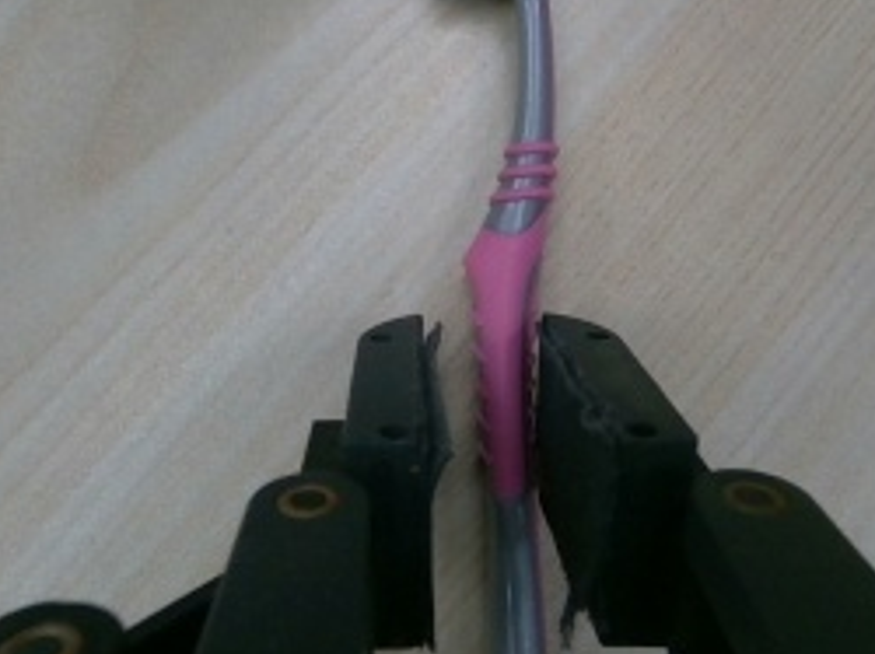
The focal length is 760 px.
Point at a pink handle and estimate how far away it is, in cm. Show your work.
Position in the image: (502, 257)
Opposite edges: (490, 469), (506, 235)
Apparent size = √((506 - 490)² + (469 - 235)²) = 235 px
Actual size ≈ 2.9 cm
Distance = focal length × actual size / apparent size = 760 × 2.9 / 235 = 9.4 cm
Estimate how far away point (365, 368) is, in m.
0.09
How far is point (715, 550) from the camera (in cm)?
6.3
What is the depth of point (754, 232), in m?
0.12
